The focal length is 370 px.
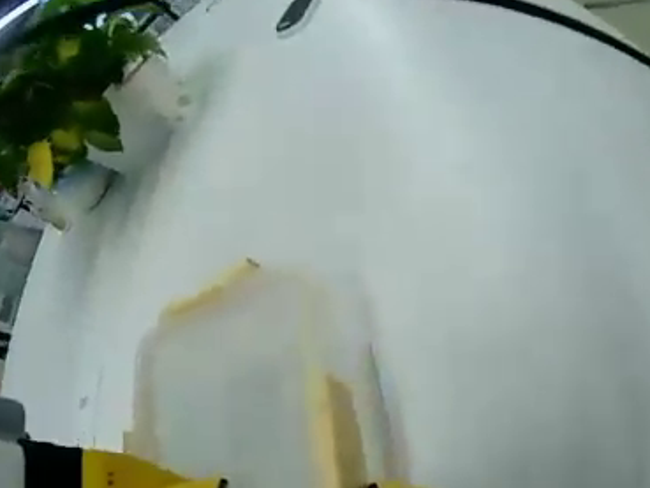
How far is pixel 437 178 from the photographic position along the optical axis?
0.220 m

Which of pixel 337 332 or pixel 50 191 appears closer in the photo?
pixel 337 332

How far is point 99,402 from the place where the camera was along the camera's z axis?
0.302m

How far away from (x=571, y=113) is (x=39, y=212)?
2.698 ft

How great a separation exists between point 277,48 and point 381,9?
0.160 m

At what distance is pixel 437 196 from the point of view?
21.5 centimetres

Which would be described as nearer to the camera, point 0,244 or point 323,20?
point 323,20

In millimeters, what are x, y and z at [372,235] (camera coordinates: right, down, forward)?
(29, -6, 225)

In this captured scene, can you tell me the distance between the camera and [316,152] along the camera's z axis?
0.297 metres

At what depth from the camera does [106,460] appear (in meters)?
0.075

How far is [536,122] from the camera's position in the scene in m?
0.202

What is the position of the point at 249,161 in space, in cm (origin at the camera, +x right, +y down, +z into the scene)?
(-7.1, -8.1, 34.6)

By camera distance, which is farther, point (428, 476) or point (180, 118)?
point (180, 118)

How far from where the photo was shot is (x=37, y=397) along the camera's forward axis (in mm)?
413

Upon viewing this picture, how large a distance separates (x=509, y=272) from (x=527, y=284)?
0.011m

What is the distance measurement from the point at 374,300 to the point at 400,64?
0.730ft

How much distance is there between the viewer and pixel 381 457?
6.09 inches
